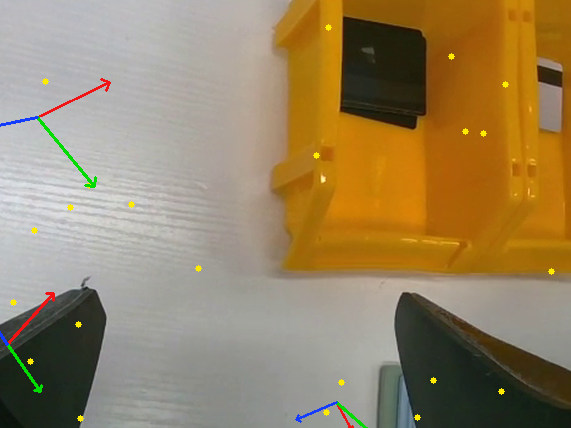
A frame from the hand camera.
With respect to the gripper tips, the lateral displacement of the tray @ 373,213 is 0.074 metres right.
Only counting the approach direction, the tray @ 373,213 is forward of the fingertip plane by 0.149 metres.
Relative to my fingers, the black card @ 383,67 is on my right.
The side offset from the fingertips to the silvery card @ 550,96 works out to 0.217 metres right.
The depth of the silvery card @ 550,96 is 0.394 metres.
